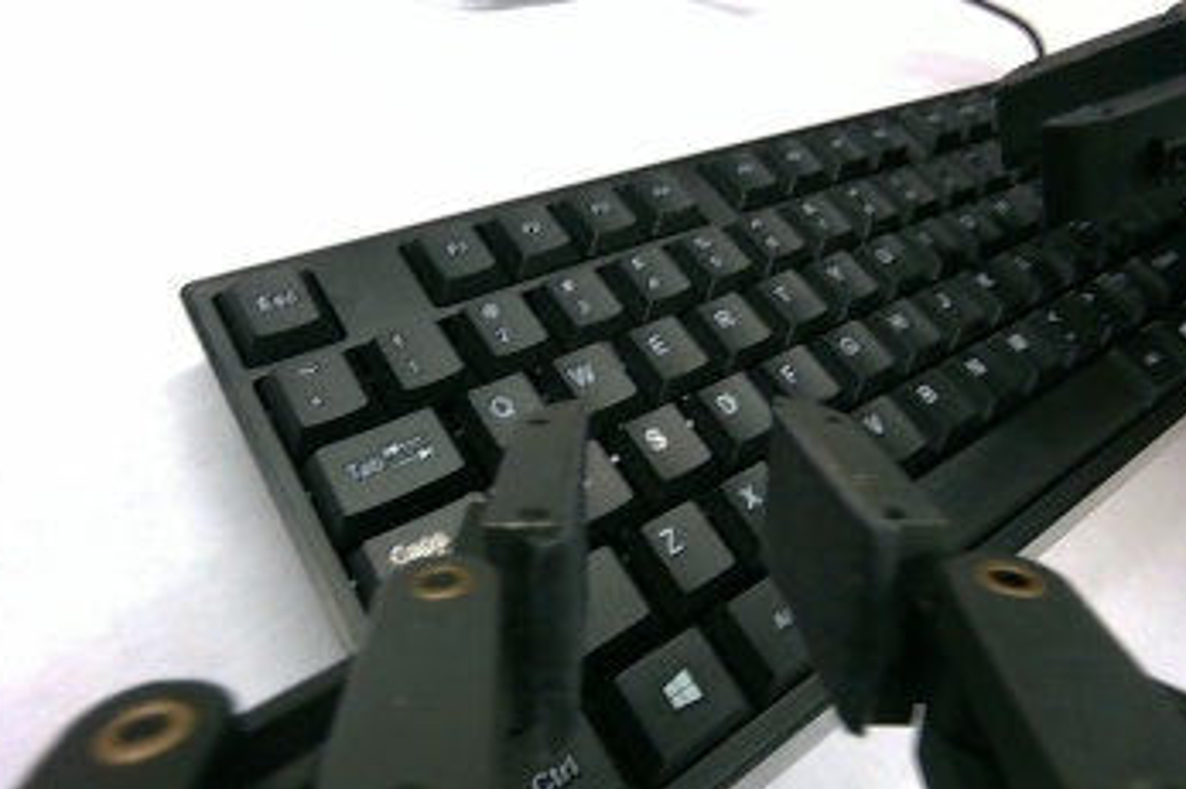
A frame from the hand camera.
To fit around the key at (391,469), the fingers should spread 0.7 in.
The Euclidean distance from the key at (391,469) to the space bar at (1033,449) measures 5.5 in.
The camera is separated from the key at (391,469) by 5.0 in.
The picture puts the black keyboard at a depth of 7.3 in.
